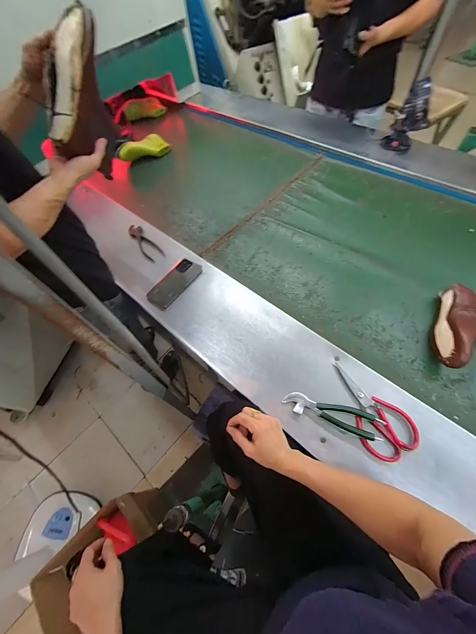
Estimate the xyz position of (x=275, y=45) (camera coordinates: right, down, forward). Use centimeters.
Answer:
(21.6, -155.2, 143.1)

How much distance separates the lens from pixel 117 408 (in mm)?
1357

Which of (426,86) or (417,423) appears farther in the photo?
(426,86)

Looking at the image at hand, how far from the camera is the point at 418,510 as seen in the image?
32.2 centimetres

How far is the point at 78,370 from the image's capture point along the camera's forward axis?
1519 millimetres

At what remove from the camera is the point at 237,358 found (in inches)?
24.17

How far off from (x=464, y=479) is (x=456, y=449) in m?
0.047

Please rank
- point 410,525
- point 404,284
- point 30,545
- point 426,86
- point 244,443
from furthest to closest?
point 30,545 → point 426,86 → point 404,284 → point 244,443 → point 410,525

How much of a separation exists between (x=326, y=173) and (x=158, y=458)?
59.07 inches

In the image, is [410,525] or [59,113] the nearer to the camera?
[410,525]

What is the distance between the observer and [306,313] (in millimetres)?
681

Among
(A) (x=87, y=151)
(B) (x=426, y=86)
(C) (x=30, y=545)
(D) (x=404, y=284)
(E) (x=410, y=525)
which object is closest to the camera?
(E) (x=410, y=525)

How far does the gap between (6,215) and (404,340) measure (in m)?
0.763

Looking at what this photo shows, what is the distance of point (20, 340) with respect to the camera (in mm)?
1182

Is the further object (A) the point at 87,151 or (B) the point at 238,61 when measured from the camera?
(B) the point at 238,61

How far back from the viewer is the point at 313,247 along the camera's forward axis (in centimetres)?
79.6

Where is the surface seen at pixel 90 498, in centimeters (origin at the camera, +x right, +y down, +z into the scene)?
(-69.1, 85.0, 117.6)

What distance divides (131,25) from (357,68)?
3.291ft

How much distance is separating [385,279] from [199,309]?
1.809 feet

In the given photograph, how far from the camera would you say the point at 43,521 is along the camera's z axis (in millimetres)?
1119

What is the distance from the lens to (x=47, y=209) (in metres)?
0.466

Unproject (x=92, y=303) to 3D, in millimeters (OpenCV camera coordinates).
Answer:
(-222, -20, 383)

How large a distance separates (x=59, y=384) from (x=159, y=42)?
71.98 inches
